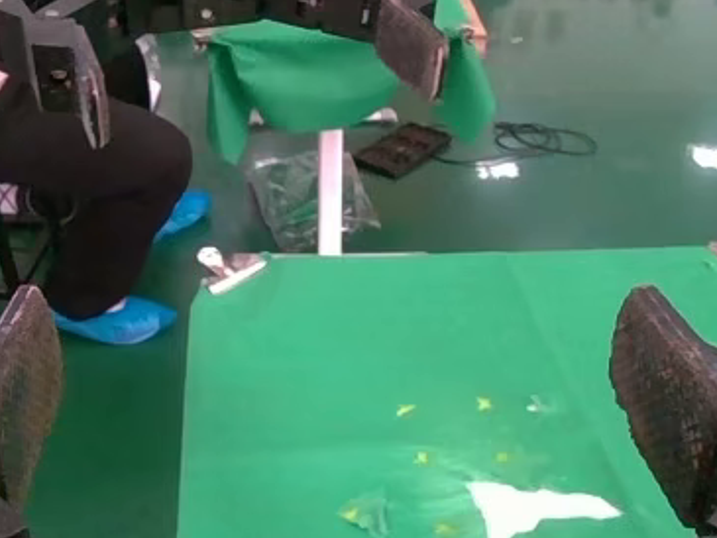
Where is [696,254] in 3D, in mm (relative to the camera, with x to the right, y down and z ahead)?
(389, -18, 1035)

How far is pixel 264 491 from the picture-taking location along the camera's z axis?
0.70 m

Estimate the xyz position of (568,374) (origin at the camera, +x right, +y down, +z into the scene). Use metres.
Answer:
(0.197, 0.100, 0.838)

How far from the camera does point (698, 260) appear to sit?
1.02 meters

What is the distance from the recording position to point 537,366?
844 mm

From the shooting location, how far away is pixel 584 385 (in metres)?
0.82

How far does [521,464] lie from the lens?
2.416ft

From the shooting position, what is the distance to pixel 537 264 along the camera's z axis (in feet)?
3.27

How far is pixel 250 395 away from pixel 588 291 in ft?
1.29

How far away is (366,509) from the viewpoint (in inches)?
27.09

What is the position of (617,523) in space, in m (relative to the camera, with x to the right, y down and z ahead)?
(0.198, 0.196, 0.685)

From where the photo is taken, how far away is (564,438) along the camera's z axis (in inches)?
30.01

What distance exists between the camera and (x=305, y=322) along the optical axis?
2.927 feet
